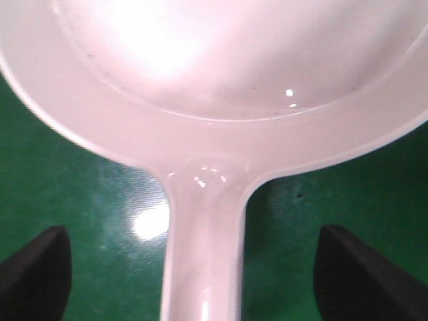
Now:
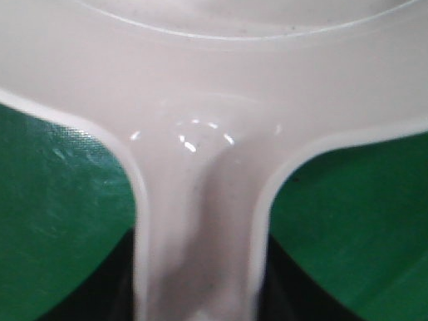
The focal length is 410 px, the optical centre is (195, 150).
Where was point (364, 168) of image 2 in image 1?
[359, 183]
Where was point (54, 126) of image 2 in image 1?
[119, 162]
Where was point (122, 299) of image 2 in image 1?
on the gripper
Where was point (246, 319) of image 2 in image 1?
on the gripper
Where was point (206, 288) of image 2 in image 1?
on the gripper
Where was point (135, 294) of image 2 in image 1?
on the gripper
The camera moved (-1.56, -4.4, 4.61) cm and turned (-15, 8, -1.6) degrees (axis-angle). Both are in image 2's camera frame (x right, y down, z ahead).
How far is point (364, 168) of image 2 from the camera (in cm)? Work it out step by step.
Same point in image 1: (359, 183)
Lens distortion: small
Without the rotation = (359, 183) rotated by (15, -8, 1.6) degrees = (298, 79)
Shift in y = 79 - 168 = -89 px
Pixels from centre = 79 - 150 = -71 px
Depth = (focal length × move down - pixels from centre × move ahead) / shift = (410 × (-4.4) - (-71) × 4.61) / (-89) = (-1804 - (-327.31)) / (-89) = -1476.69 / (-89) = 16.6 cm
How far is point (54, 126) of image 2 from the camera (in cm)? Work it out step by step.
Same point in image 1: (119, 162)
Lens distortion: small
Without the rotation = (119, 162) rotated by (15, -8, 1.6) degrees = (56, 48)
Shift in y = 48 - 126 = -78 px
Pixels from centre = 48 - 150 = -102 px
Depth = (focal length × move down - pixels from centre × move ahead) / shift = (410 × (-4.4) - (-102) × 4.61) / (-78) = (-1804 - (-470.22)) / (-78) = -1333.78 / (-78) = 17.1 cm
